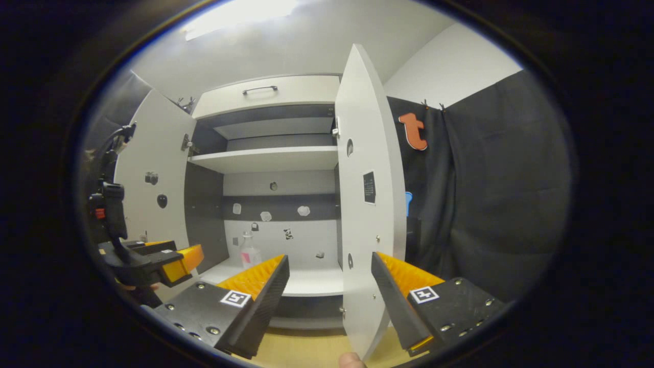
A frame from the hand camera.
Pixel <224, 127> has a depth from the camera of 471mm.
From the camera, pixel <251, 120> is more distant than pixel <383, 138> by 300mm.
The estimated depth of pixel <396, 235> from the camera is 146mm.
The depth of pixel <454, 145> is 760mm.
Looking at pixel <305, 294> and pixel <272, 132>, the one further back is pixel <272, 132>.
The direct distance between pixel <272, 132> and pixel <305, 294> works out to 662mm.
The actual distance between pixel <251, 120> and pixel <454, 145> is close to 1080mm.
